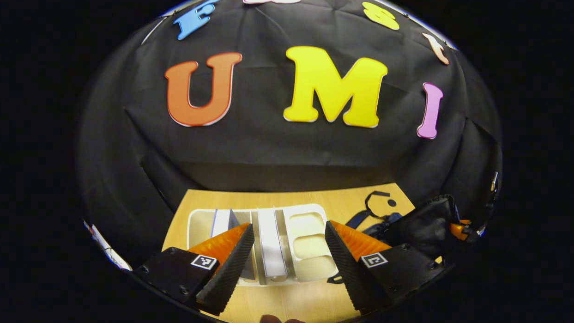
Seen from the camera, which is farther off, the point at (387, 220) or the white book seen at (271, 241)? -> The point at (387, 220), it's more distant.
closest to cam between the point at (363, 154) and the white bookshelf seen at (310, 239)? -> The white bookshelf seen at (310, 239), by the look of it.
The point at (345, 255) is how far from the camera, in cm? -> 8.0 centimetres.
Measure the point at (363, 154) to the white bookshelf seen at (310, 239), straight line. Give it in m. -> Looks like 0.410 metres.
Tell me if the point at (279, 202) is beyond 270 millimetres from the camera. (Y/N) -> Y
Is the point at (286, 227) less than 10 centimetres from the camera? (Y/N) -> N
